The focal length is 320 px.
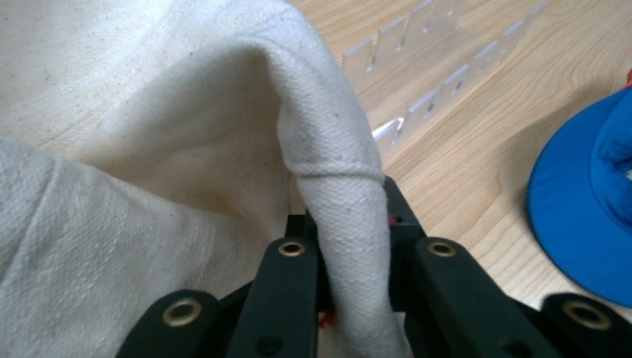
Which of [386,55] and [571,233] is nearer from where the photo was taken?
[571,233]

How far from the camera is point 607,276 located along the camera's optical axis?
0.777ft

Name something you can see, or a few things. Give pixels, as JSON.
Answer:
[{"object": "clear slotted plastic strip", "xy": [425, 82]}]

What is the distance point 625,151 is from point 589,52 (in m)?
0.146

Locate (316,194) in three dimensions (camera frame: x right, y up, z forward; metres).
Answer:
(0.001, -0.004, 0.075)

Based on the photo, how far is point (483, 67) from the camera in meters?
0.292

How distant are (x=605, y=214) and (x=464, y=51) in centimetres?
19.5

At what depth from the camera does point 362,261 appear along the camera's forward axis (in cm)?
7.2

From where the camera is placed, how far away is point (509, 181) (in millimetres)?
275

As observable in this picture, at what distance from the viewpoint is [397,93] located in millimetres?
305

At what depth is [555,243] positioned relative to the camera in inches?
9.73

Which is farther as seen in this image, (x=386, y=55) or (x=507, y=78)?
(x=507, y=78)

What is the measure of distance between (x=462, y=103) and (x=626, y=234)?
6.53 inches

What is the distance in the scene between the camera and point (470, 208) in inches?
10.31

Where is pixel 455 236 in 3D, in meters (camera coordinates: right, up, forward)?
(0.110, -0.045, 0.251)

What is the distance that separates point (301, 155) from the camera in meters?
0.076

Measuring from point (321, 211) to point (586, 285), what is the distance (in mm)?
264

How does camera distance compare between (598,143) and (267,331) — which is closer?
(267,331)
